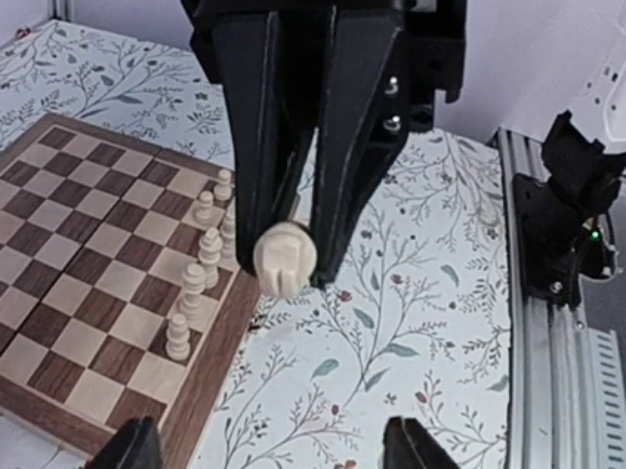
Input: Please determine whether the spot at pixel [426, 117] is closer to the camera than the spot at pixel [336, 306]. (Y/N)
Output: Y
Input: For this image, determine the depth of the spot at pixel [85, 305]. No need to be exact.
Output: About 33 centimeters from the camera.
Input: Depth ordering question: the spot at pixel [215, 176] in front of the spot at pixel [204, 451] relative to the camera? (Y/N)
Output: N
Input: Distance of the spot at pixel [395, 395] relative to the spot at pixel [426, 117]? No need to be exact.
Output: Straight line: 25 centimeters.
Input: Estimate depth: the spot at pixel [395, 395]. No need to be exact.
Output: The spot at pixel [395, 395] sits about 37 centimeters away.
